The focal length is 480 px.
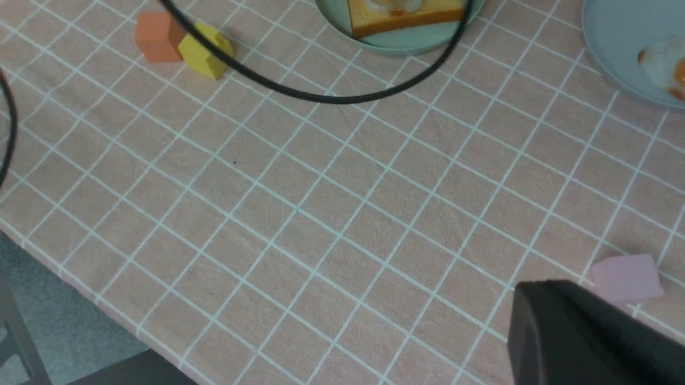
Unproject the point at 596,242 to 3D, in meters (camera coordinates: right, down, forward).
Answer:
(0.211, 0.036, 0.423)

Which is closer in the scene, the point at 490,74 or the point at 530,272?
the point at 530,272

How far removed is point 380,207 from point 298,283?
101 millimetres

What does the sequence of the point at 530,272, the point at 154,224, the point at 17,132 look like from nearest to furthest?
the point at 530,272 < the point at 154,224 < the point at 17,132

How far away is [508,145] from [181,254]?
319 mm

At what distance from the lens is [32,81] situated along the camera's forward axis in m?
0.52

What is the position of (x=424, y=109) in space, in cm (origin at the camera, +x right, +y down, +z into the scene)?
(7.0, -9.1, 48.0)

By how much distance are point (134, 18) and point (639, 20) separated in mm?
541

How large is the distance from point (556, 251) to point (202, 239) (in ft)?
1.03

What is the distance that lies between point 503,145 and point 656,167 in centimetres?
13.7

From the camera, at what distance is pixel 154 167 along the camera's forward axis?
47.0 centimetres

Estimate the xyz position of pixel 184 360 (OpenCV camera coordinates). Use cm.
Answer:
(-13.9, 13.2, 40.4)

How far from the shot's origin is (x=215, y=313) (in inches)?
16.39

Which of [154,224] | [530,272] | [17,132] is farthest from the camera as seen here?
[17,132]

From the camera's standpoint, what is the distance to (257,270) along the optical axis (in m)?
0.43

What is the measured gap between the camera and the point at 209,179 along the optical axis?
46.3cm

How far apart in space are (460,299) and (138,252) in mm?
288

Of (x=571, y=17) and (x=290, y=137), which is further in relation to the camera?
(x=571, y=17)

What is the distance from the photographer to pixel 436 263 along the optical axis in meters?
0.42

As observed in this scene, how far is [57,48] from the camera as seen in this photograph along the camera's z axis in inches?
20.87

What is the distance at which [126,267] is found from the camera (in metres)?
0.43

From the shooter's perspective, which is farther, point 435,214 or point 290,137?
point 290,137

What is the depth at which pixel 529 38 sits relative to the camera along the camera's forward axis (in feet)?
1.66
